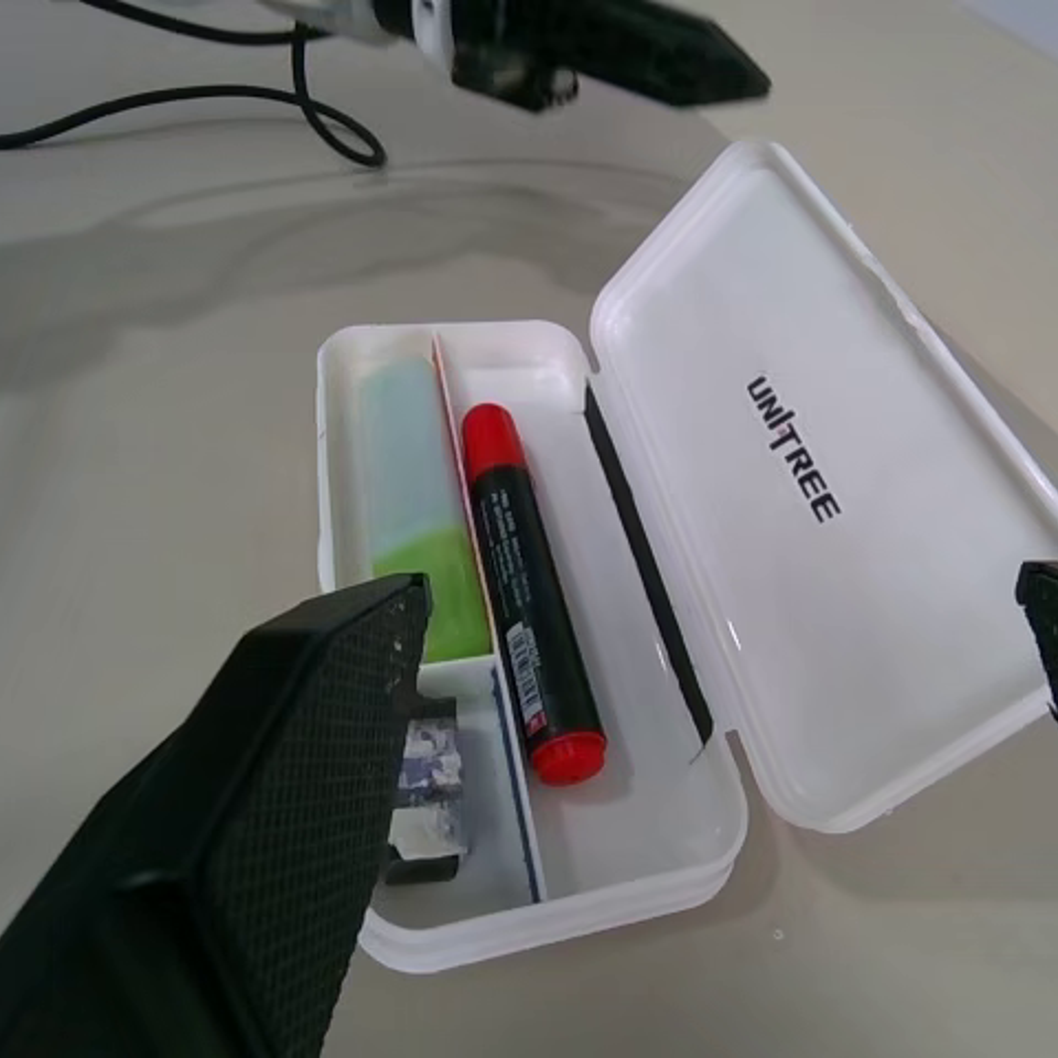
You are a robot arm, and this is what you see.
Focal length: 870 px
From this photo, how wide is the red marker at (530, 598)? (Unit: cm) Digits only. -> 1.9
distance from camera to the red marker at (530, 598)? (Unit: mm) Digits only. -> 234
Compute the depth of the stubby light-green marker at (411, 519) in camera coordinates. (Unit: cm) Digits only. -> 24.7
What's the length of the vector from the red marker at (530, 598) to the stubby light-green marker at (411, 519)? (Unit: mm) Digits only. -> 44
